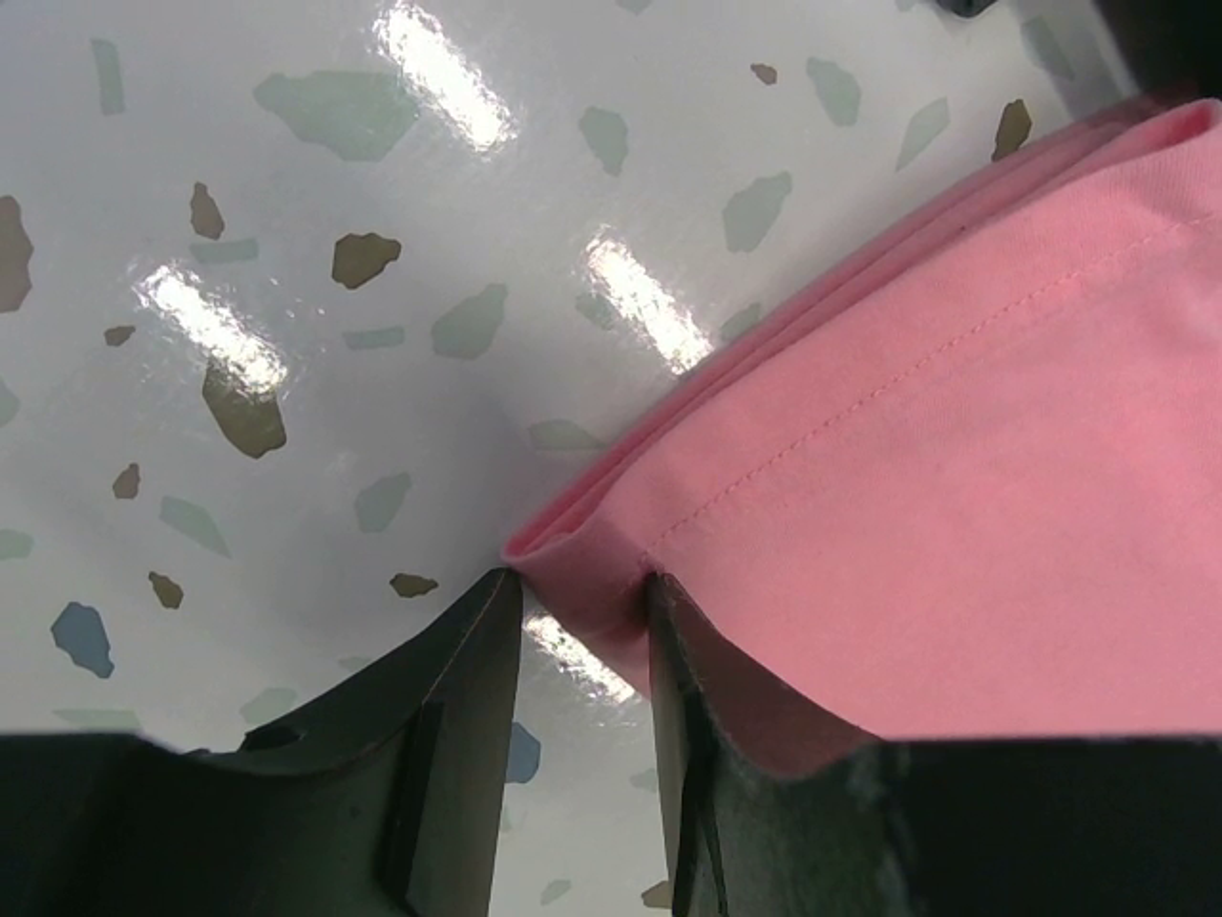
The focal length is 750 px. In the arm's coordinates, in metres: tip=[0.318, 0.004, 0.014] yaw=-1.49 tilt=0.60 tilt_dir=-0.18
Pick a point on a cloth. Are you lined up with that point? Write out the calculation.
Cloth: at (936, 491)
Going straight down, the gripper lands at: (582, 587)
Error right in the image ≈ 0.078 m
Error up in the image ≈ 0.015 m
Image right, in the arm's axes = (cos(yaw), sin(yaw)) = (cos(-1.49), sin(-1.49)) = (0.081, -0.997)
Image up, in the arm's axes = (-sin(yaw), cos(yaw)) = (0.997, 0.081)
Move = error right × image right + error up × image up = 0.078 × (0.081, -0.997) + 0.015 × (0.997, 0.081) = (0.021, -0.077) m
Target = tip + move = (0.318, 0.004) + (0.021, -0.077) = (0.339, -0.073) m
Distance to move = √(0.021² + (-0.077)²) = 0.080 m
Lined up (within 0.02 m)? 0.080 ≥ 0.02, so no
